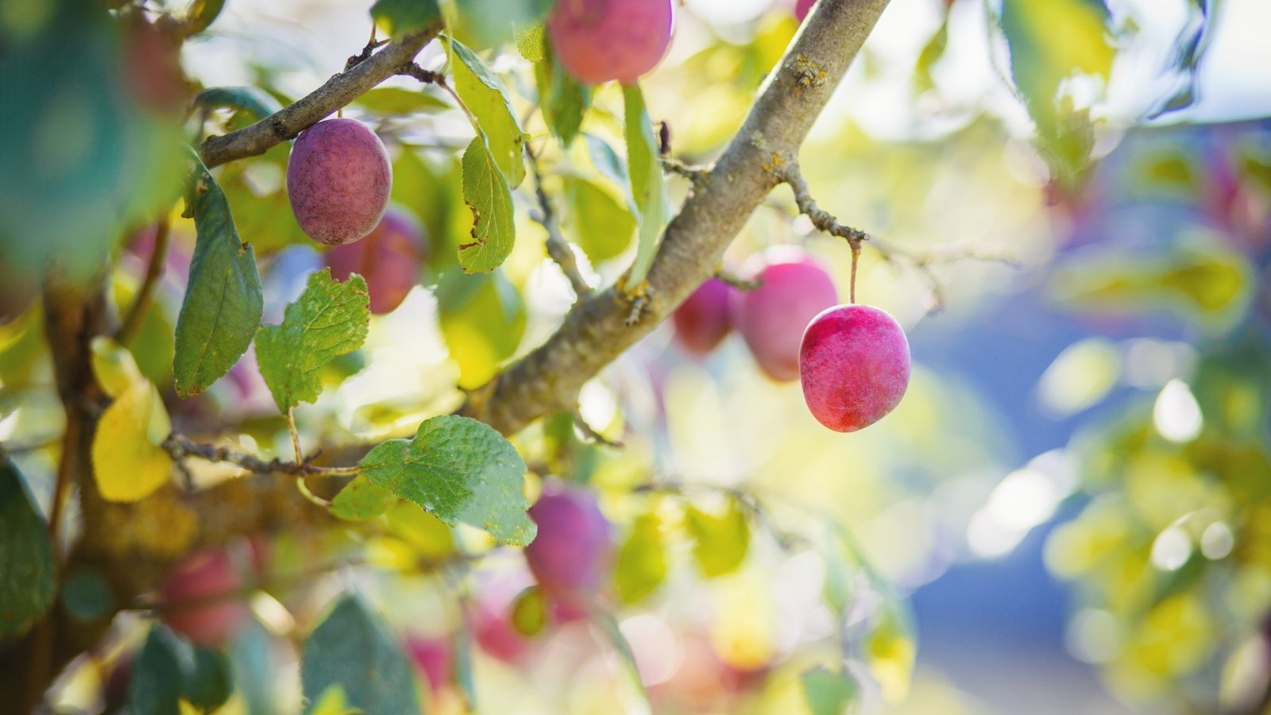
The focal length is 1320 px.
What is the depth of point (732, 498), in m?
0.531
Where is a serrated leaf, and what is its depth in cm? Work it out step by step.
Location: (214, 291)
Edge pixels: (196, 154), (206, 388)
Apparent size = sqrt((206 - 196)^2 + (388 - 154)^2) = 234 px
True size ≈ 6.0 cm
Distance from the camera = focal length * true size / apparent size = 1320 * 6.0 / 234 = 33.8 cm
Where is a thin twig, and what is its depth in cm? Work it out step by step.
Location: (245, 458)
Edge pixels: (162, 446), (355, 473)
Apparent size = sqrt((355 - 162)^2 + (473 - 446)^2) = 195 px
True size ≈ 6.0 cm
Distance from the camera = focal length * true size / apparent size = 1320 * 6.0 / 195 = 40.6 cm
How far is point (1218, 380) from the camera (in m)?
0.659
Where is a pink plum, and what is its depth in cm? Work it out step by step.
Location: (781, 307)
Edge pixels: (764, 372), (796, 247)
Apparent size = sqrt((796 - 764)^2 + (372 - 247)^2) = 129 px
True size ≈ 4.8 cm
Distance from the camera = focal length * true size / apparent size = 1320 * 4.8 / 129 = 49.1 cm
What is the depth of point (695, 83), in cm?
60.8
